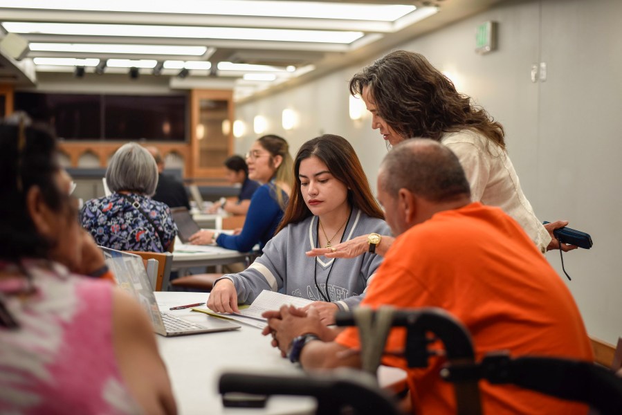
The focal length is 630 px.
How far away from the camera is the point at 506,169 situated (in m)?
2.18

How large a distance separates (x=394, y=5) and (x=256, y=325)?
161 inches

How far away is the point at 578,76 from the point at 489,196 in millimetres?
2767

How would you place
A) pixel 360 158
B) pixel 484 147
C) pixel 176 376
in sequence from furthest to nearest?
pixel 360 158 > pixel 484 147 > pixel 176 376

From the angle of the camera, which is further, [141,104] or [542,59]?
[141,104]

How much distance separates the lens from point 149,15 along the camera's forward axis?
18.7ft

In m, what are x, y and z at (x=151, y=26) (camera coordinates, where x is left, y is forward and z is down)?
(1.61, 6.33, -1.82)

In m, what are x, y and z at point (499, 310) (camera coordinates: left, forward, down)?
(-0.39, 1.28, 0.21)

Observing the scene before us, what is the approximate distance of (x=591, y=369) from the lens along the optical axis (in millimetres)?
1050

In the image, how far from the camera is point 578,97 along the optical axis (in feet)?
14.8

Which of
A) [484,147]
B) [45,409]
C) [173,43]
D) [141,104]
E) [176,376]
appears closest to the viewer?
[45,409]

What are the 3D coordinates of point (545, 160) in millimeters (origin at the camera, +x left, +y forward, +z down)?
(-1831, 4902, -370)

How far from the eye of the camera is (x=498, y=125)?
7.40 ft

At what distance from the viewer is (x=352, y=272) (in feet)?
7.39

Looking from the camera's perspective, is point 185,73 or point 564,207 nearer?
point 564,207

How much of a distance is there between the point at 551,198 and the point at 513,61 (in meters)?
1.25

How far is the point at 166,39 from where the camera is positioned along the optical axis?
6793mm

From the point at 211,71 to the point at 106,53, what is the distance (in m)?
1.57

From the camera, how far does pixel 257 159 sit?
14.6 ft

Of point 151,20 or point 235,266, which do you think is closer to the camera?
point 235,266

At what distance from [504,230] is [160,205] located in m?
2.31

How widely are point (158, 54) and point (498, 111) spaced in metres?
4.36

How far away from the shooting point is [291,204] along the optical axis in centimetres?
254
